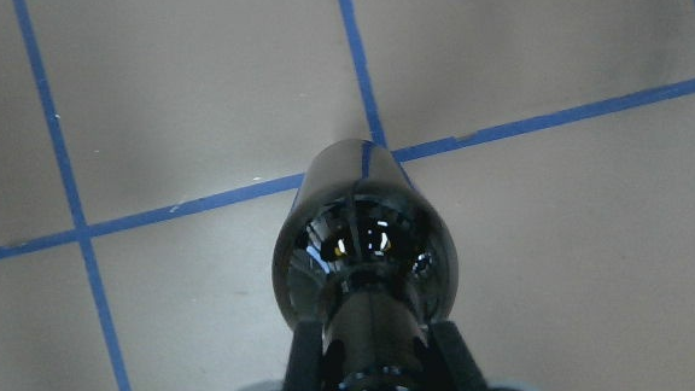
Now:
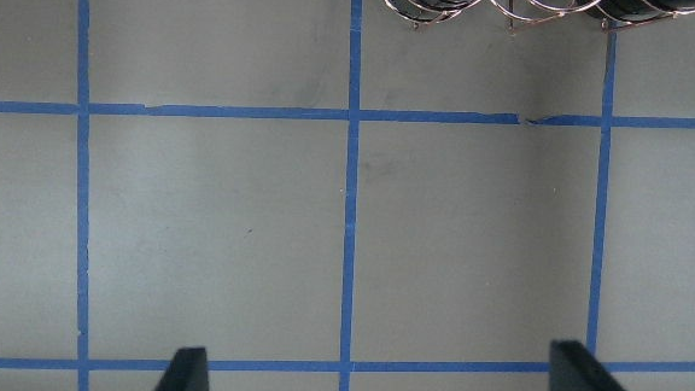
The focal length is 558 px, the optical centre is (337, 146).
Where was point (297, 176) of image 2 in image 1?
[666, 175]
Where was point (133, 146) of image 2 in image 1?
[453, 189]
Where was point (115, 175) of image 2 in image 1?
hidden
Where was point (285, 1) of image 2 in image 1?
out of view
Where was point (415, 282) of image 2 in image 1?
out of view
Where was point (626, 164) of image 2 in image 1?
out of view
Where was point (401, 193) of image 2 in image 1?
out of view
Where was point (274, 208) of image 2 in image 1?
[645, 221]
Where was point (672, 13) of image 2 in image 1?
out of view
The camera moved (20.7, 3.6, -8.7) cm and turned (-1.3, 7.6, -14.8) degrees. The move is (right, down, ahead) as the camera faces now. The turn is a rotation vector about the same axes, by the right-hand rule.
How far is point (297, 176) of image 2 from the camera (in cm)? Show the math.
In image 1: (666, 175)
Lens distortion: small
With the camera's turn undone = (666, 175) rotated by (1.3, -7.6, 14.8) degrees = (558, 229)
Shift in x = 558 - 297 = 261 px
Pixels from centre = 558 - 337 = 221 px
Depth = (focal length * move right - pixels from centre * move ahead) / shift = (558 * 20.7 - 221 * (-8.7)) / 261 = (11550.6 - (-1922.7)) / 261 = 13473.3 / 261 = 51.6 cm
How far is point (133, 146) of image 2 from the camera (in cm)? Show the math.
In image 1: (453, 189)
Lens distortion: small
With the camera's turn undone = (453, 189) rotated by (1.3, -7.6, 14.8) degrees = (365, 194)
Shift in x = 365 - 133 = 232 px
Pixels from centre = 365 - 337 = 28 px
Depth = (focal length * move right - pixels from centre * move ahead) / shift = (558 * 20.7 - 28 * (-8.7)) / 232 = (11550.6 - (-243.6)) / 232 = 11794.2 / 232 = 50.8 cm
